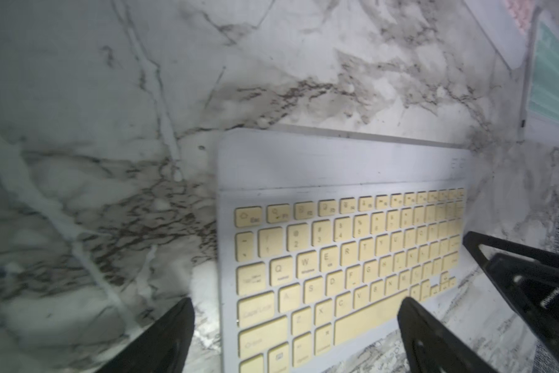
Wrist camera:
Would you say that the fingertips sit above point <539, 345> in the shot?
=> Yes.
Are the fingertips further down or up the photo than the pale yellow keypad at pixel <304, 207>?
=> Down.
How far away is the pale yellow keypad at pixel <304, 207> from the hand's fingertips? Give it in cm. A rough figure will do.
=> 5 cm.
